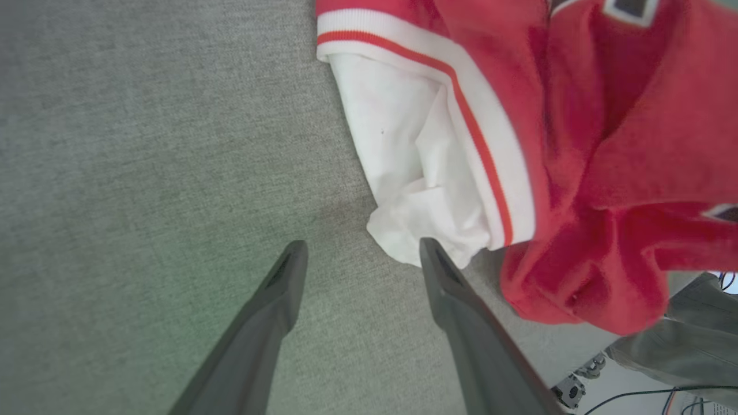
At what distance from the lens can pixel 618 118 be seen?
7.9 centimetres

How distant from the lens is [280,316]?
0.078 meters

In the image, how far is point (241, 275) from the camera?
120mm

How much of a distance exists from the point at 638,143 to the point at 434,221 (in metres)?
0.066

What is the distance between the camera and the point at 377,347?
0.480 ft

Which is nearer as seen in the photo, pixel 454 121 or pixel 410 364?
pixel 454 121

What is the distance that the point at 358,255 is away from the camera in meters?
0.137

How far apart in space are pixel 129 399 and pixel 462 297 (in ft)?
0.447

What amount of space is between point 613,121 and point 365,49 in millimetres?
91

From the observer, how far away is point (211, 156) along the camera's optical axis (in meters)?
0.113

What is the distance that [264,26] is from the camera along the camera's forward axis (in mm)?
117

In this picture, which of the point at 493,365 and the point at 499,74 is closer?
the point at 493,365

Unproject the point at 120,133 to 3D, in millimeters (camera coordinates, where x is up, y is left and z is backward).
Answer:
(32, 92, -102)

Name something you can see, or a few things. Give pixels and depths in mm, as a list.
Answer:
- white sleeve [403, 143]: 125 mm

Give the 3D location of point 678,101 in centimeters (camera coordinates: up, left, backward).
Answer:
(3.0, -7.9, -6.7)

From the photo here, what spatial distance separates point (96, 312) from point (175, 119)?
80mm

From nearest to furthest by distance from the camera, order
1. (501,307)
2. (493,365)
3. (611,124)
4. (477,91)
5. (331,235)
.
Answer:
(493,365) → (611,124) → (477,91) → (331,235) → (501,307)

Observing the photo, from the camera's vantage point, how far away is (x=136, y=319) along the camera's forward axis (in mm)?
108
